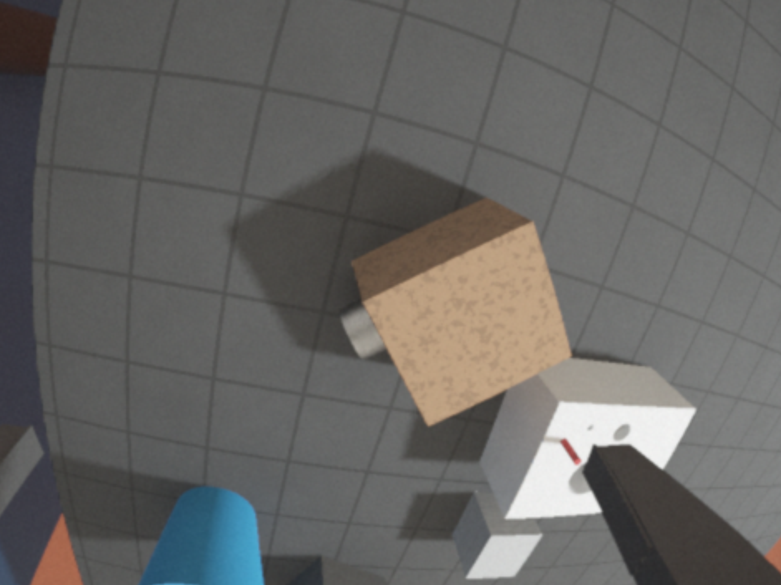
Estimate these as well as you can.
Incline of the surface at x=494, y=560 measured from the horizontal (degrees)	0
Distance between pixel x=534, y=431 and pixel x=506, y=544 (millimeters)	92
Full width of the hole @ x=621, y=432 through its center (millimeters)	12
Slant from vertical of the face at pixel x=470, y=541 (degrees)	0
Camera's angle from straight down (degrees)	23
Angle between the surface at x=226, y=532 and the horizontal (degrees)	82
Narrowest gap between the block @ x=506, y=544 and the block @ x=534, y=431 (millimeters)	26
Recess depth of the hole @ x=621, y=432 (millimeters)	8
